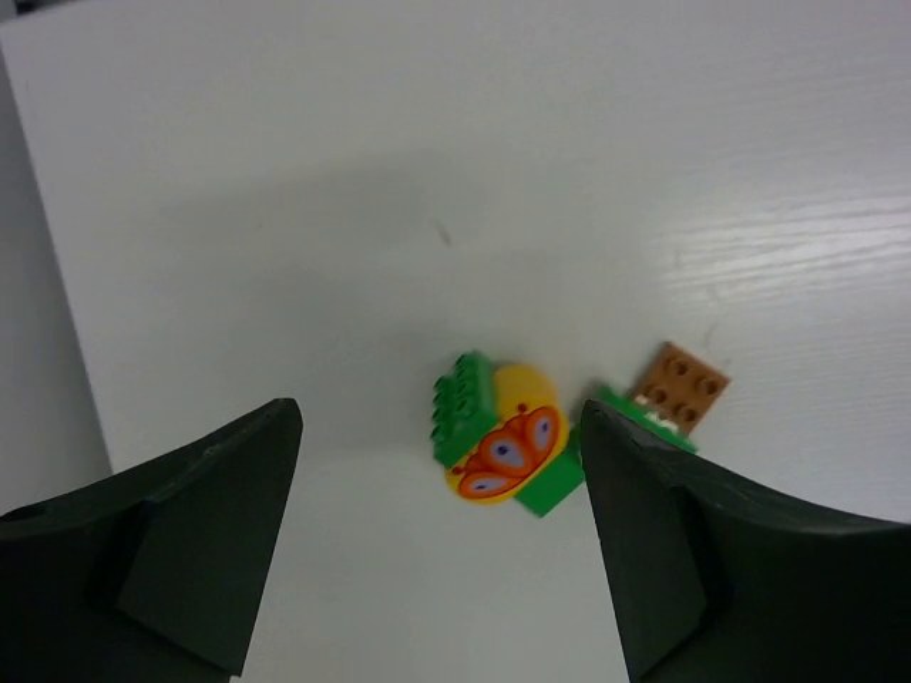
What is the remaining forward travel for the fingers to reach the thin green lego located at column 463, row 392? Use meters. 0.056 m.
